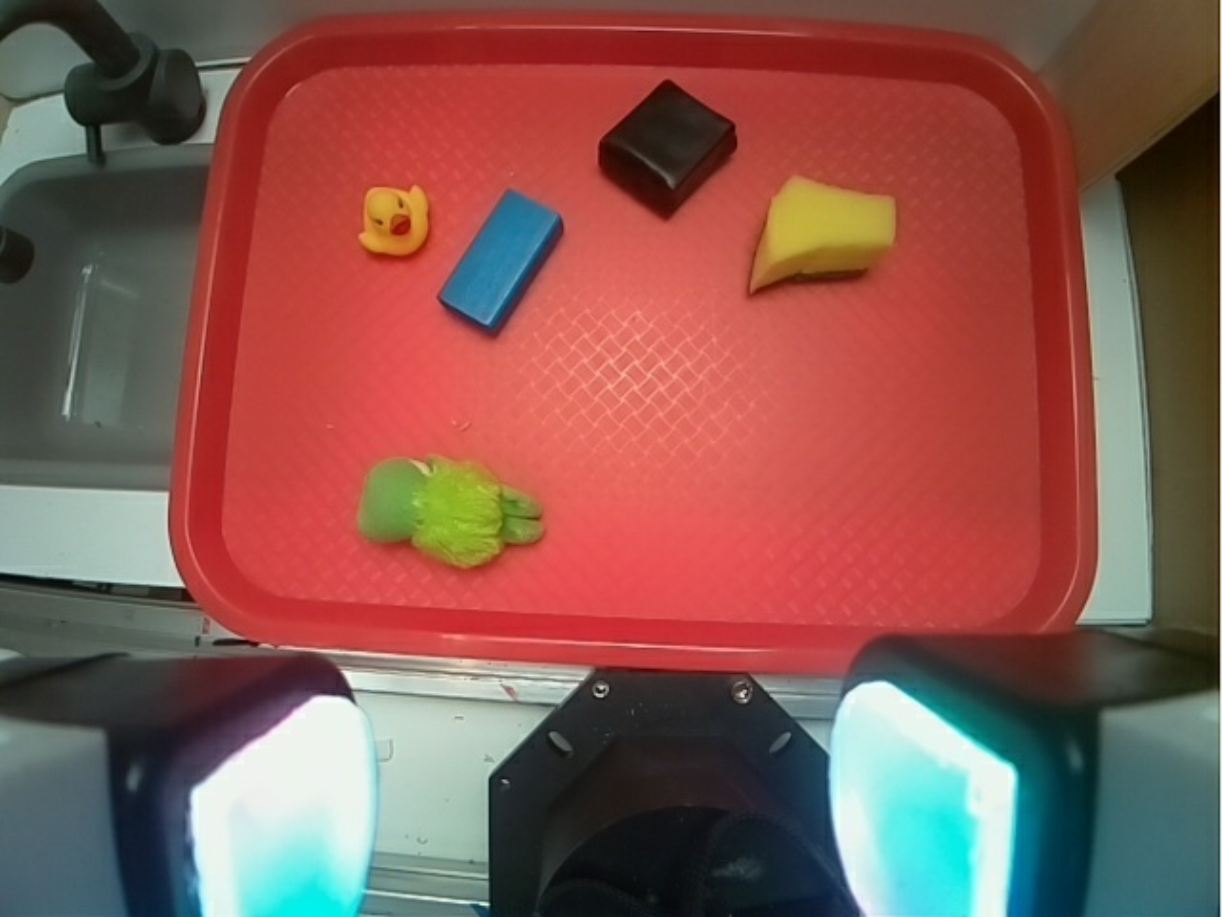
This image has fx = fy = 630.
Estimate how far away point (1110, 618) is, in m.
0.315
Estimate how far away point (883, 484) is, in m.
0.320
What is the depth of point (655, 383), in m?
0.324
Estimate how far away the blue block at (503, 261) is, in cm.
33.8
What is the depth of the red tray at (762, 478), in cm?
32.5
